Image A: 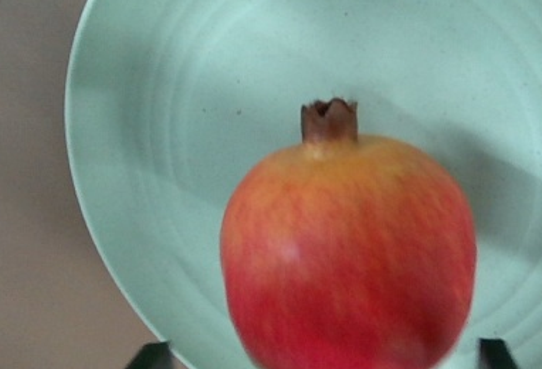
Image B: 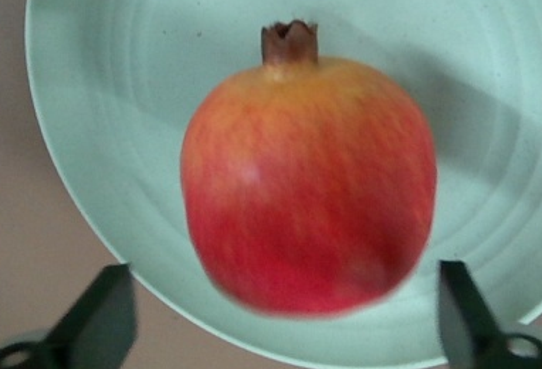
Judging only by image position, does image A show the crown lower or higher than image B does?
lower
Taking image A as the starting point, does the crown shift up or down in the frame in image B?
up
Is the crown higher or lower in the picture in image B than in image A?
higher
